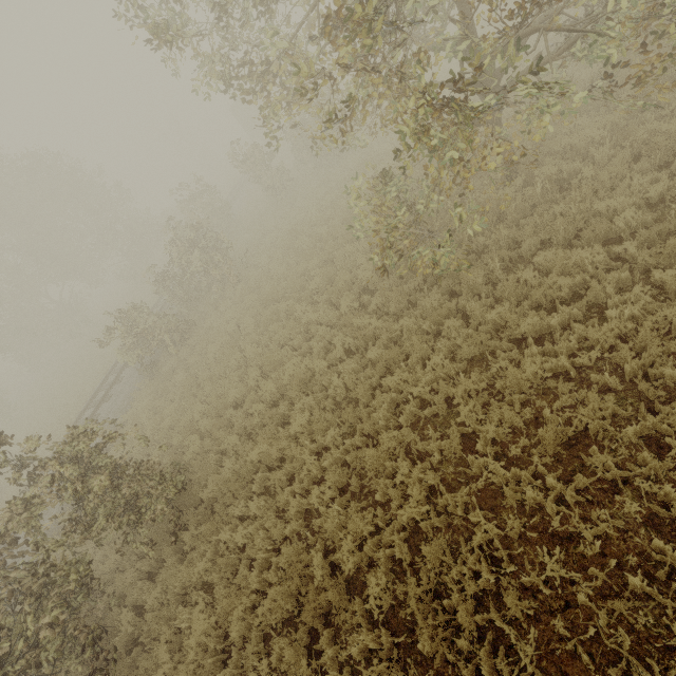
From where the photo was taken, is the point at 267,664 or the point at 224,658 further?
the point at 224,658

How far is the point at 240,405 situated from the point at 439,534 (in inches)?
296

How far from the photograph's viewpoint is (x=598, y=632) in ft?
12.9

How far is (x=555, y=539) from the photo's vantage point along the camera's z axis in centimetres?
464

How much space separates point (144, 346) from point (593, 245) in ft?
52.6

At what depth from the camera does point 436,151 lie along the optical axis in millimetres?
5156

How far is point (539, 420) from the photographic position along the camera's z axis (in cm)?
565

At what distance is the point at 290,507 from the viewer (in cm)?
689

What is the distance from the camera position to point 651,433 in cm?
474

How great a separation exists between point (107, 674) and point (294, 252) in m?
13.3

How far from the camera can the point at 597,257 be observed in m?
6.23

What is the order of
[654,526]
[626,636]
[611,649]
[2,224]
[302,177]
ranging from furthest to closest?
[2,224]
[302,177]
[654,526]
[611,649]
[626,636]

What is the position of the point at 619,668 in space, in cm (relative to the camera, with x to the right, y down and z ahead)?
(294, 344, 353)

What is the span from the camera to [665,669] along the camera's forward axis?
353 centimetres

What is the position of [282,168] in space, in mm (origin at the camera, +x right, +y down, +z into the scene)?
(-3256, -9953, 19844)

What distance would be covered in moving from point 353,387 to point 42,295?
32.9 m

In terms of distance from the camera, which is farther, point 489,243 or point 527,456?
point 489,243

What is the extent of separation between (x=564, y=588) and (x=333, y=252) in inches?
444

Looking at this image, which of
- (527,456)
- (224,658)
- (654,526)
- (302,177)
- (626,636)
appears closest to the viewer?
(626,636)

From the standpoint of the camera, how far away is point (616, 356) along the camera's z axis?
5316 millimetres

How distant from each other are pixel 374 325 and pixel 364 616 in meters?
6.36

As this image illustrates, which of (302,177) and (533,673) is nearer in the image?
(533,673)

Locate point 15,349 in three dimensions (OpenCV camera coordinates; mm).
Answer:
(-23987, 824, 25125)
